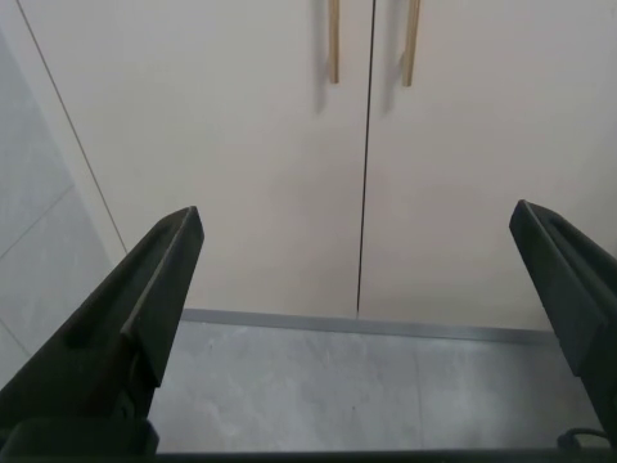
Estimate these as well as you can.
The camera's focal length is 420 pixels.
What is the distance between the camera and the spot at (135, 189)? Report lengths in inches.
26.3
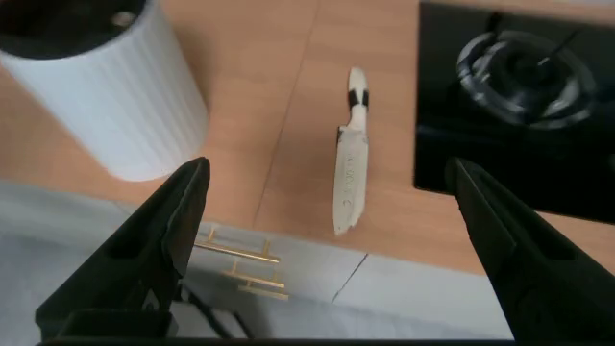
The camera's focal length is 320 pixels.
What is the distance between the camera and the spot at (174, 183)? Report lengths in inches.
4.2
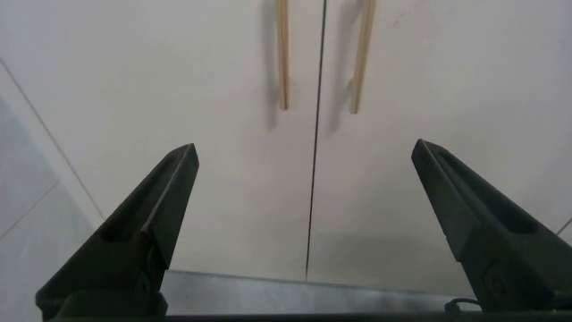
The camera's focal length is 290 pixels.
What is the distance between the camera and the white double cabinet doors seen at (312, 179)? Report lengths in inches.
17.6
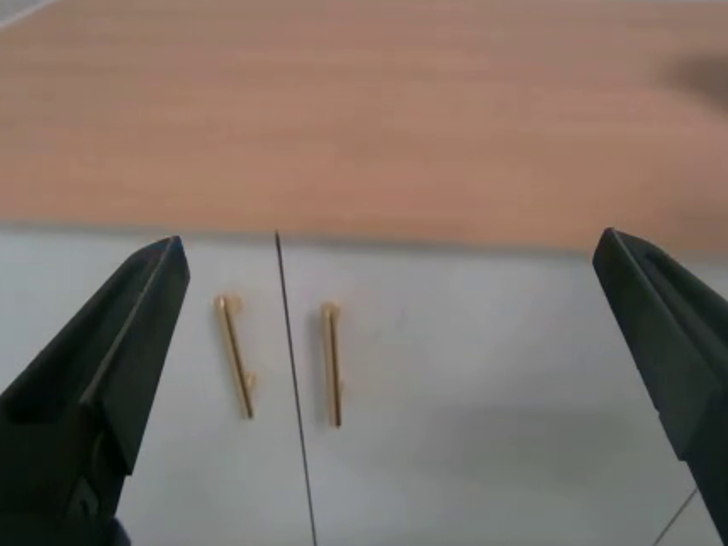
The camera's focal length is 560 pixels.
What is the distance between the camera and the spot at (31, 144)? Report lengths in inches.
17.4
